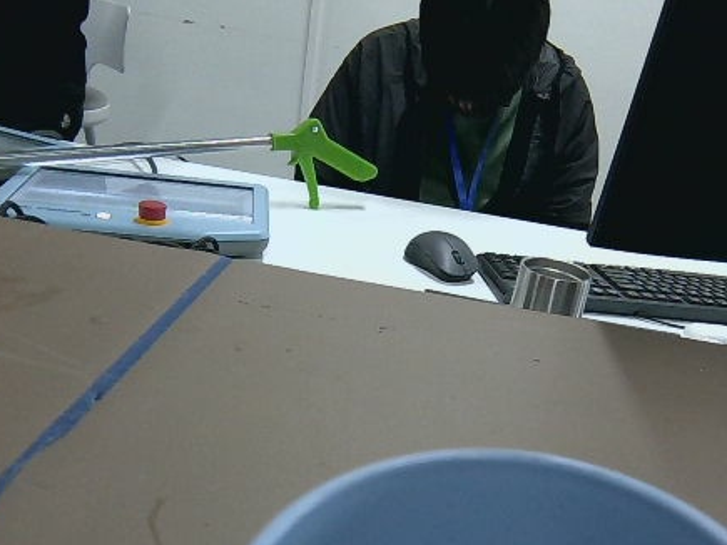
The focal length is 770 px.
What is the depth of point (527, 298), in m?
0.599
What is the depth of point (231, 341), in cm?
44.3
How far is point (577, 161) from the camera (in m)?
1.405
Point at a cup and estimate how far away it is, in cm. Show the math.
Position in the image: (549, 285)
Opposite edges: (518, 279), (586, 293)
Apparent size = √((586 - 518)² + (293 - 279)²) = 69 px
Real size ≈ 5.4 cm
Depth = focal length × real size / apparent size = 770 × 5.4 / 69 = 60.3 cm
